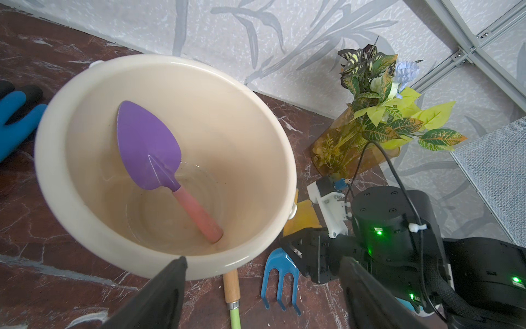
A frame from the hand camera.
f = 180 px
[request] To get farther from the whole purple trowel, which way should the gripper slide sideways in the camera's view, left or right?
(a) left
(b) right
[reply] (b) right
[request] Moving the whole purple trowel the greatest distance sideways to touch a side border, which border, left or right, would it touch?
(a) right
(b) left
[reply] (a) right
